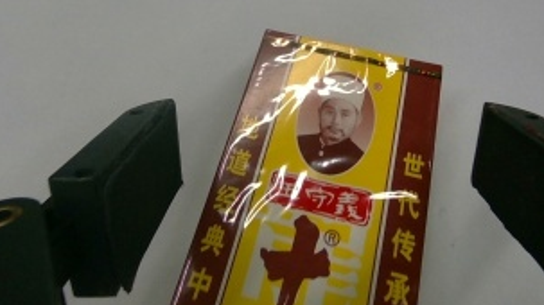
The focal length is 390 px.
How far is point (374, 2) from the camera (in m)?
0.164
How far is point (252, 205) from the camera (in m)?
0.105
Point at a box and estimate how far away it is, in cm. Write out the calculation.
Position in the image: (309, 241)
Endpoints: (218, 172), (427, 194)
Size in pixels = √((427 - 218)² + (194 - 172)²) = 210 px
Physical size ≈ 5.8 cm
Distance = focal length · physical size / size in pixels = 390 · 5.8 / 210 = 10.8 cm
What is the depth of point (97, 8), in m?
0.165
